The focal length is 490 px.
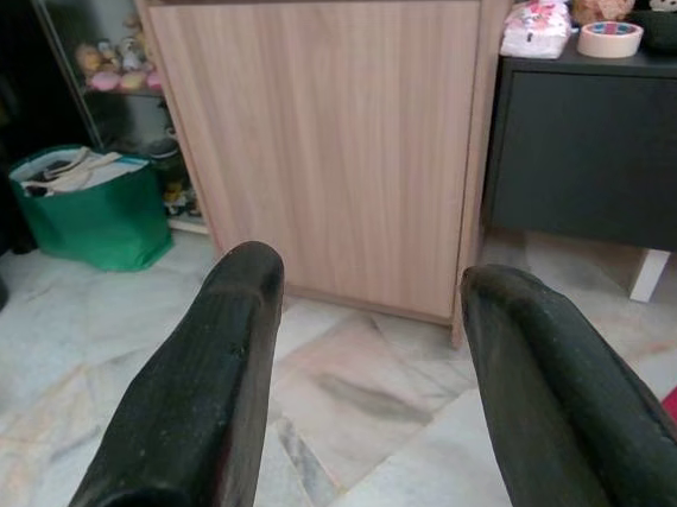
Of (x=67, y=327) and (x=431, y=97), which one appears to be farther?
(x=67, y=327)

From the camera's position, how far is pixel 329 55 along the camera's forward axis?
28.16 inches

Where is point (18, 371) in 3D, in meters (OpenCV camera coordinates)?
(-0.707, 0.260, 1.066)

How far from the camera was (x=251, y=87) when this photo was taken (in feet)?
2.625

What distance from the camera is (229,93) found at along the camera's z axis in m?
0.824

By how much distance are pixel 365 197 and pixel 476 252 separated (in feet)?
1.088

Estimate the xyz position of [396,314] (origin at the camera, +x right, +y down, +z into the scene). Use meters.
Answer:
(0.124, 0.130, 1.041)

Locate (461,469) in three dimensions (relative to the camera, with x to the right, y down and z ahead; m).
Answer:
(0.211, 0.371, 0.831)

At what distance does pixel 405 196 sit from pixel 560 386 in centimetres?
78.0

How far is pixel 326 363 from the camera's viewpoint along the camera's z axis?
3.359 feet

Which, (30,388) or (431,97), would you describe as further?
(30,388)

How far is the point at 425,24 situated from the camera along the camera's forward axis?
2.093 ft

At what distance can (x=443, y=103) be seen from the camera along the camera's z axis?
2.299 feet

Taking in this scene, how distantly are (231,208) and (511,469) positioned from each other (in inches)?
38.01

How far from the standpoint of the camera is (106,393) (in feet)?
3.290

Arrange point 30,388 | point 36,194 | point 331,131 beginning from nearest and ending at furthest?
point 331,131, point 30,388, point 36,194

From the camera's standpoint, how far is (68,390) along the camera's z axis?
1.018 metres

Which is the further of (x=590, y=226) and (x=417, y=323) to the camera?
(x=417, y=323)

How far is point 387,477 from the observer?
32.65 inches

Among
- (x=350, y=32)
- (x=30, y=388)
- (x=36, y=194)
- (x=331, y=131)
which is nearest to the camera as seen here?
(x=350, y=32)

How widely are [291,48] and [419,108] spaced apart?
21.6 centimetres

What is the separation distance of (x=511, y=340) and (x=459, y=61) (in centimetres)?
65.3

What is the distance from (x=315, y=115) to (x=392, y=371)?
53.3cm
